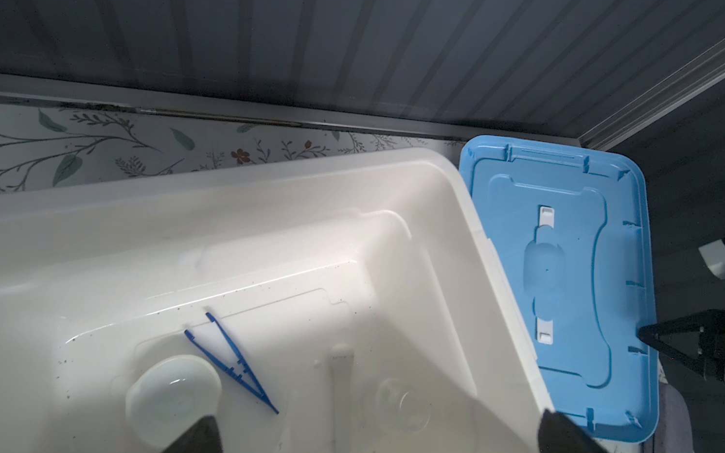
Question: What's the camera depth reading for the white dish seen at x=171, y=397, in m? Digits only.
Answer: 0.263

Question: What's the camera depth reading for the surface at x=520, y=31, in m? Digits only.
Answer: 0.394

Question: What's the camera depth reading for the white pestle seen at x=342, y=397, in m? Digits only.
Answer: 0.321

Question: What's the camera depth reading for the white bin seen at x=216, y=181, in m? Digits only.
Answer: 0.182

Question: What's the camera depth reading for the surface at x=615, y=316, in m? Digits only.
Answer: 0.383

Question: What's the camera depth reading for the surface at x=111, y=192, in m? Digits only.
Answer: 0.164

